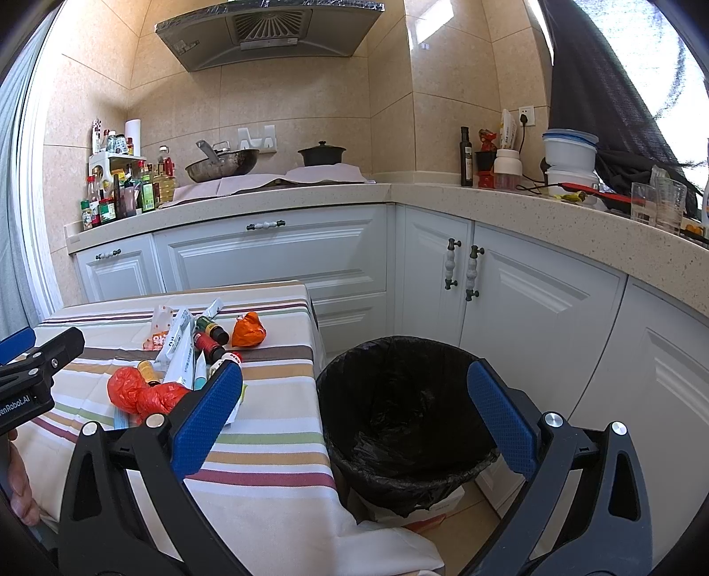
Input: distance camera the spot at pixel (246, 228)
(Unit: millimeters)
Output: 755 millimeters
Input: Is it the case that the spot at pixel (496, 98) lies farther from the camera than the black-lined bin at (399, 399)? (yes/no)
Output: yes
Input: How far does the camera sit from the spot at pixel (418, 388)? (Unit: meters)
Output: 0.458 meters
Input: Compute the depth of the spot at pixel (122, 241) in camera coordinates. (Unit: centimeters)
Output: 64.5 centimeters
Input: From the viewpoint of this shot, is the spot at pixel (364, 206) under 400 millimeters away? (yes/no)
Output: no
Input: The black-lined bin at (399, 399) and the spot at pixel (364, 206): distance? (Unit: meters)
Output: 0.599 meters
